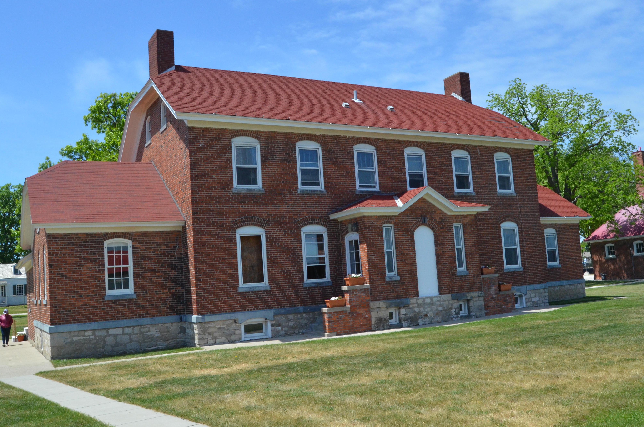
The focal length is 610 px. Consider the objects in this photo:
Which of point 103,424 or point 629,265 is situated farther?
point 629,265

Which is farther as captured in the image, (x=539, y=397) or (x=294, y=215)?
(x=294, y=215)

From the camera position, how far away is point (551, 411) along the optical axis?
24.8 ft

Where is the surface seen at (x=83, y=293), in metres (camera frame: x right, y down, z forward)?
(-7.22, 2.40, 18.55)

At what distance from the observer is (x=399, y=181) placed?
2327 centimetres

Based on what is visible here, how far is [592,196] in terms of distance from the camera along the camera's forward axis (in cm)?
3972

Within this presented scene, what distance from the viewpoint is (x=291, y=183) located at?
69.5 ft

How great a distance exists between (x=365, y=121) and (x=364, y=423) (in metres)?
16.3

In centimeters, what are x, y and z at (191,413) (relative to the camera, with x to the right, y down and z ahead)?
(-193, 295, 907)

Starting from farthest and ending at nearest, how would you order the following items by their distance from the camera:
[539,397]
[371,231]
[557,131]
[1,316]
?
1. [557,131]
2. [1,316]
3. [371,231]
4. [539,397]

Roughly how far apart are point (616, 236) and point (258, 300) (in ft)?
111

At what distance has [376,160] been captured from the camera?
22889 mm

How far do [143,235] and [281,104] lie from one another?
22.3 ft

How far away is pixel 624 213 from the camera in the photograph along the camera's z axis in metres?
43.8

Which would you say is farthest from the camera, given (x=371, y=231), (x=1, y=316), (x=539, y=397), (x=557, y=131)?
(x=557, y=131)

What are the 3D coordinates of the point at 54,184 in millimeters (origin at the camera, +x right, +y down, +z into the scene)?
(-8750, -960, 20041)

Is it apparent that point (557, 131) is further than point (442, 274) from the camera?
Yes

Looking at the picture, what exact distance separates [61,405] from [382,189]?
14.7 m

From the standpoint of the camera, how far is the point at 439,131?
23768 mm

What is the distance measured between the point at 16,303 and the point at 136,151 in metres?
51.8

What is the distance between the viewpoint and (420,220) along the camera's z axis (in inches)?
843

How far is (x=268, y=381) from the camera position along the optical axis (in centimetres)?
1158

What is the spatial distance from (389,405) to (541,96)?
37893 millimetres
